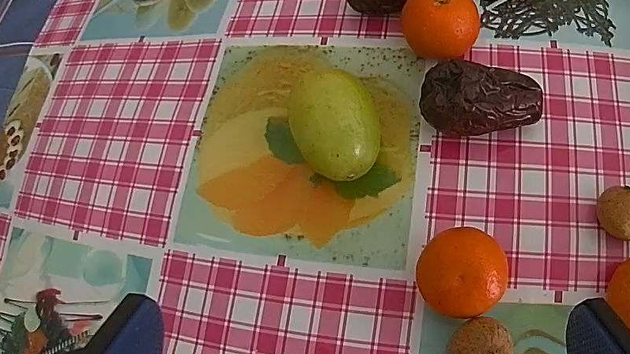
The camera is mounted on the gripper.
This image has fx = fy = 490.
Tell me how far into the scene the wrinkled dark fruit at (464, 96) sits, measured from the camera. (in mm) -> approximately 184mm
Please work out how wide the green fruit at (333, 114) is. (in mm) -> approximately 35mm
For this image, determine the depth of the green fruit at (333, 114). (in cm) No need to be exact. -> approximately 19cm
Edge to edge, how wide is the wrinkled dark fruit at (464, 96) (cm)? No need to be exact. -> approximately 3cm
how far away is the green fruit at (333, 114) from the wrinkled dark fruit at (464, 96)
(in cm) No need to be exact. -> approximately 5cm
